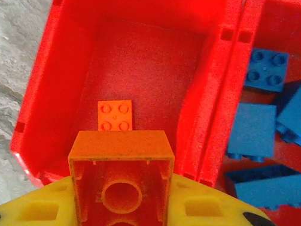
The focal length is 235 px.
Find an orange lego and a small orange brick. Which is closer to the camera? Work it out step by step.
Orange lego: pixel (121, 156), depth: about 6.8 cm
Small orange brick: pixel (115, 116), depth: about 21.1 cm
Depths: 6.8 < 21.1
Closer: orange lego
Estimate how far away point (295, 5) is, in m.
0.132
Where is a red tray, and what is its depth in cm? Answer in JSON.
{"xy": [39, 87], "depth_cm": 16.1}
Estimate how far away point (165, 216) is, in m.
0.069
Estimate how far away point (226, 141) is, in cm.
13.2
